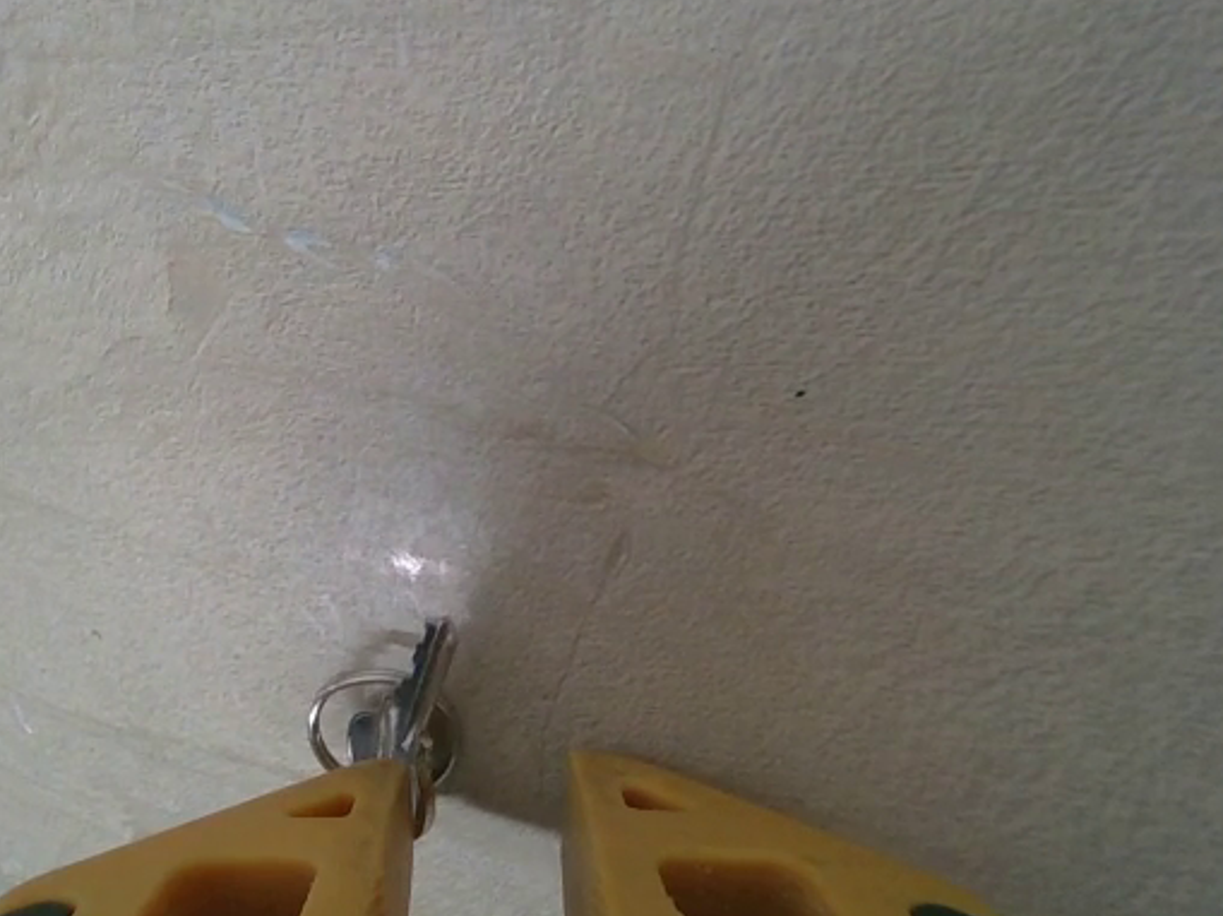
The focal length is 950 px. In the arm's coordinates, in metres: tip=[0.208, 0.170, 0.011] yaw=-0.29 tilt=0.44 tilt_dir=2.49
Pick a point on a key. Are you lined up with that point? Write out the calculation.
Key: pixel (407, 703)
Going straight down, the gripper lands at: (502, 781)
Error right in the picture ≈ -0.010 m
Error up in the picture ≈ 0.008 m
Picture right, in the arm's axes = (cos(yaw), sin(yaw)) = (cos(-0.29), sin(-0.29)) = (0.958, -0.286)
Picture up, in the arm's axes = (-sin(yaw), cos(yaw)) = (0.286, 0.958)
Move = error right × picture right + error up × picture up = -0.010 × (0.958, -0.286) + 0.008 × (0.286, 0.958) = (-0.007, 0.011) m
Goal = tip + move = (0.208, 0.170) + (-0.007, 0.011) = (0.201, 0.181) m
Length of the move = √((-0.007)² + 0.011²) = 0.013 m
Lined up (within 0.02 m)? 0.013 < 0.02, so yes
